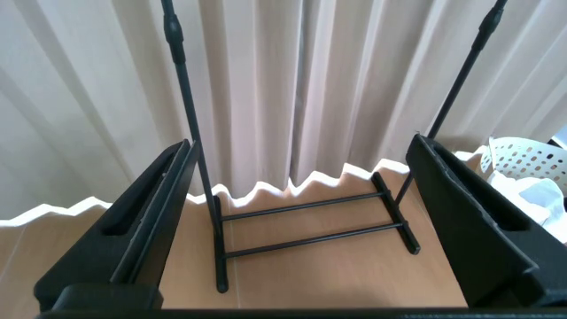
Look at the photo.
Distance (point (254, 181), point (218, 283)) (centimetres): 45
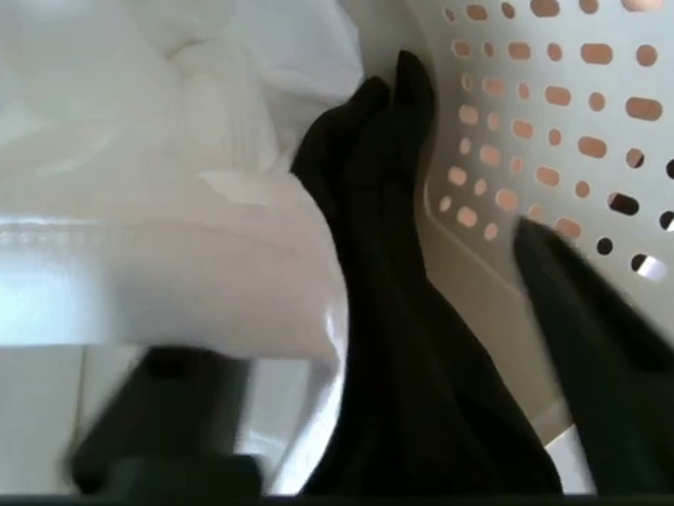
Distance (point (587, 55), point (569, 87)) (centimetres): 3
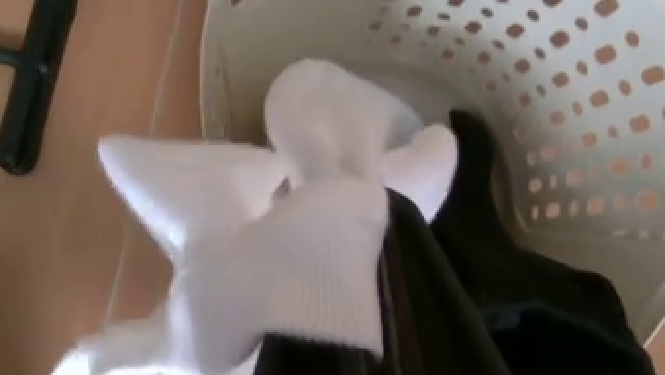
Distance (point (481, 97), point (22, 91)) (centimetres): 51
